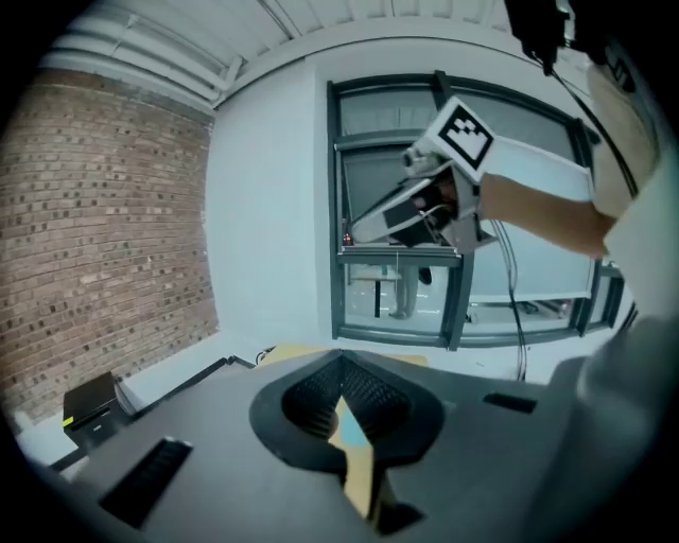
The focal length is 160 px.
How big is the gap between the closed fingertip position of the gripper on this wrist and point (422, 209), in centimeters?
14.7

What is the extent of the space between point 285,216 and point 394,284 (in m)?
1.00

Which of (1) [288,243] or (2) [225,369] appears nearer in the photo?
(1) [288,243]

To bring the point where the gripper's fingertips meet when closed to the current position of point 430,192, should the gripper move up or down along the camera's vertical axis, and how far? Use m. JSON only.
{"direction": "up", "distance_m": 0.135}

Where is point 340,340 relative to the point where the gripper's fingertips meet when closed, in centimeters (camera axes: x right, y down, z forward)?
(0.5, 51.5, 113.7)

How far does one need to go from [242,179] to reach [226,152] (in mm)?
413

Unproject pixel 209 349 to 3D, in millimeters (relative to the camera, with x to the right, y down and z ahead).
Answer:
(-1266, 768, 1232)

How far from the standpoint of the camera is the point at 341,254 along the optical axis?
115.8 cm

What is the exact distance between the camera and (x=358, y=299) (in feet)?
4.73

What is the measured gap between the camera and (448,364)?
2.893 ft

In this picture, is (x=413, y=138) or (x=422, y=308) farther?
(x=422, y=308)

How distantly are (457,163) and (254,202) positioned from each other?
1.19 meters

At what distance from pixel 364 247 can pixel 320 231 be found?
335mm

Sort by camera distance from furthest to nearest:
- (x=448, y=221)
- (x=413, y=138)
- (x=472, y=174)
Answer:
(x=413, y=138), (x=448, y=221), (x=472, y=174)

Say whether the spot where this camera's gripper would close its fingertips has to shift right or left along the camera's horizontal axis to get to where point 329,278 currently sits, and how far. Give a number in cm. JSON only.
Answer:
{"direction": "left", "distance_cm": 7.4}

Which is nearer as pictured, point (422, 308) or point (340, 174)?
point (340, 174)

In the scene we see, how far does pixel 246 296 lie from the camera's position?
1.16m

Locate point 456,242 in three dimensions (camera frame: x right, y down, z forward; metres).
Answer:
(0.142, -0.035, 0.166)

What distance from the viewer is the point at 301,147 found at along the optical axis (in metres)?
0.82

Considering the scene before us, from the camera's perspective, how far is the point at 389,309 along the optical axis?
138.3 cm

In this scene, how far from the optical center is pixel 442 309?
3.975 ft

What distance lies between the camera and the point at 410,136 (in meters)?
0.85

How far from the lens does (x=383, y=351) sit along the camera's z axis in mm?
1099

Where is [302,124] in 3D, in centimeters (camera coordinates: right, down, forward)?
(-22.5, -93.3, 79.3)

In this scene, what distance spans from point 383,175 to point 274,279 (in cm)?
111.0

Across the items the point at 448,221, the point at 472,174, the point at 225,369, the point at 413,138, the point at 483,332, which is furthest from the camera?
the point at 225,369

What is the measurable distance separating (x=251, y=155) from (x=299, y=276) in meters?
0.97
